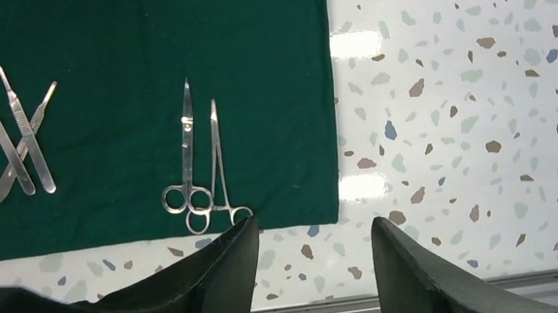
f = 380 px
Operator: What's the approach-axis offset to the slim silver instrument seen at [7, 179] from the fingertips, in centimeters? Digits only.
Robot: 15.7
Operator: Estimate the straight-line distance from the gripper tips to the silver scissors seen at [186, 188]. I need it in centimeters. Digits only.
Robot: 28.1
Operator: which way to nudge the arm for the slim silver instrument seen at [7, 179], left or right
Robot: left
